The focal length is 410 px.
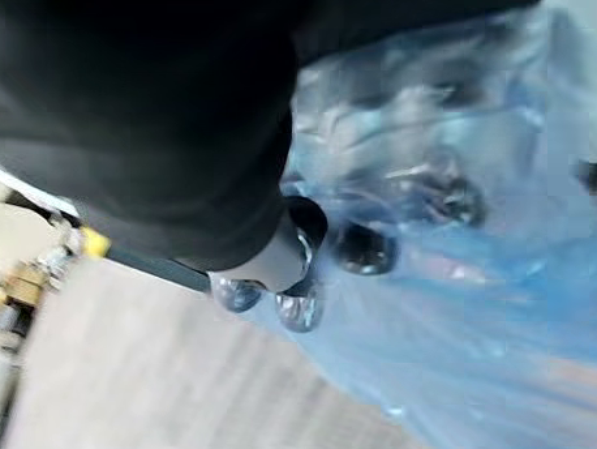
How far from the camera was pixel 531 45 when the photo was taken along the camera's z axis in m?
0.16

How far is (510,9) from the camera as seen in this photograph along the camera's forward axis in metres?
0.14

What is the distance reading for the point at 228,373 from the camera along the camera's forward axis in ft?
3.12

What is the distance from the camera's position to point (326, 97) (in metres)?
0.14

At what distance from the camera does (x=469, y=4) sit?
0.350 feet

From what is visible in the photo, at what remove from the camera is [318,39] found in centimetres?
6.6

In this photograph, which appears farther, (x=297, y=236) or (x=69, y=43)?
(x=297, y=236)

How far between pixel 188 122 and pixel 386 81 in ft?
0.33

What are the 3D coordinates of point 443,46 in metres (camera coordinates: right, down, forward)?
(0.044, -0.053, 0.135)

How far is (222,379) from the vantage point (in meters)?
0.96

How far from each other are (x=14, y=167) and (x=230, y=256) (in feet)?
0.12

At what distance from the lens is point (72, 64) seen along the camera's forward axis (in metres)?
0.04

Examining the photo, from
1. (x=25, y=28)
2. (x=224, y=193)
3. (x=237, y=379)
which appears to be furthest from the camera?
(x=237, y=379)

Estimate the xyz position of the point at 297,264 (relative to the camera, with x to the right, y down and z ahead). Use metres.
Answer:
(0.000, 0.009, 0.094)

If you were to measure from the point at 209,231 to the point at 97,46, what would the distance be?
32mm

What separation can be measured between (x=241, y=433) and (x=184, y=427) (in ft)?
0.79

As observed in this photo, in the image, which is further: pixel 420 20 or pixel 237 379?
pixel 237 379

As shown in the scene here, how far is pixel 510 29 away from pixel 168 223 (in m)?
0.14

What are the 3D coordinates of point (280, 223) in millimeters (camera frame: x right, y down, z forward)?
(-3, 0, 83)

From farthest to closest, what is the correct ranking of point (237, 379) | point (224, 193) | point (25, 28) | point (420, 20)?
point (237, 379) → point (420, 20) → point (224, 193) → point (25, 28)

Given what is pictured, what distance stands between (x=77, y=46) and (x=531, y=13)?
0.16 meters

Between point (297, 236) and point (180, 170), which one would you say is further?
point (297, 236)

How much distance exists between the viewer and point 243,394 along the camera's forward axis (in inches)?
34.73
